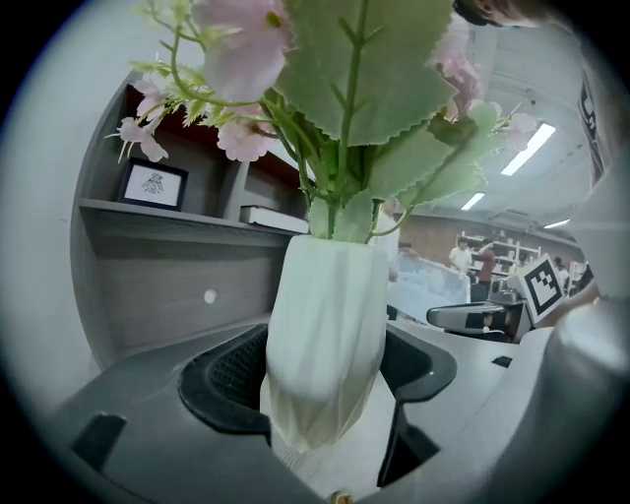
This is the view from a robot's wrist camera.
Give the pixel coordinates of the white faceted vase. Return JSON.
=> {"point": [324, 339]}
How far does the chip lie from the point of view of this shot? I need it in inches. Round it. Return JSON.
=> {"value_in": null}
